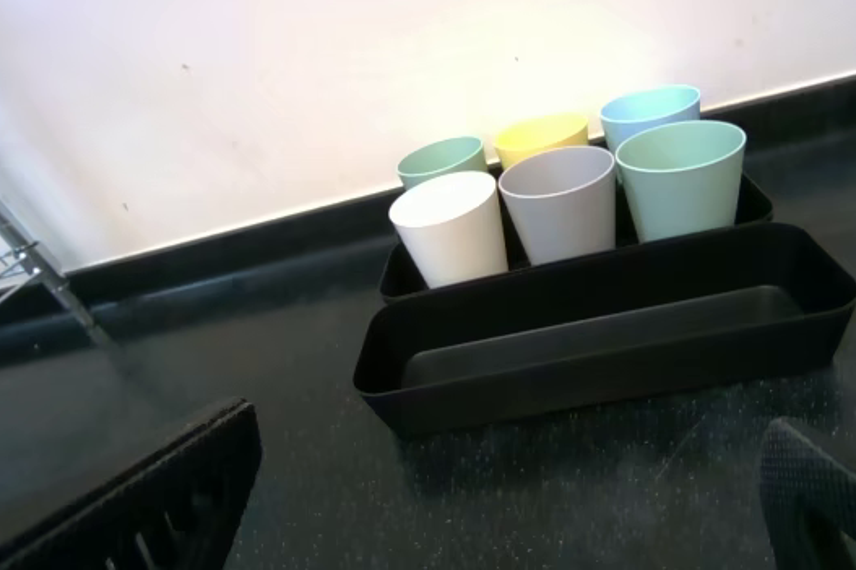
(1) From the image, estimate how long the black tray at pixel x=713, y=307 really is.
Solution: Judging from the image, the black tray at pixel x=713, y=307 is about 259 mm long.
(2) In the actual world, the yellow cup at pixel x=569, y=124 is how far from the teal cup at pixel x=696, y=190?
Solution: The distance separating the yellow cup at pixel x=569, y=124 and the teal cup at pixel x=696, y=190 is roughly 162 mm.
